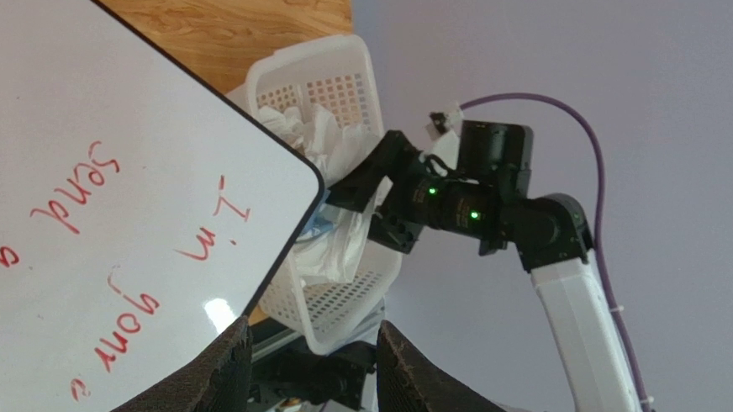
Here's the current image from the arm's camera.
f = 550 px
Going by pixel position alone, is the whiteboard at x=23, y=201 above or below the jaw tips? Above
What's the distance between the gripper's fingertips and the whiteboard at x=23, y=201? Roughly 28.9 cm
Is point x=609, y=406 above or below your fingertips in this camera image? Below
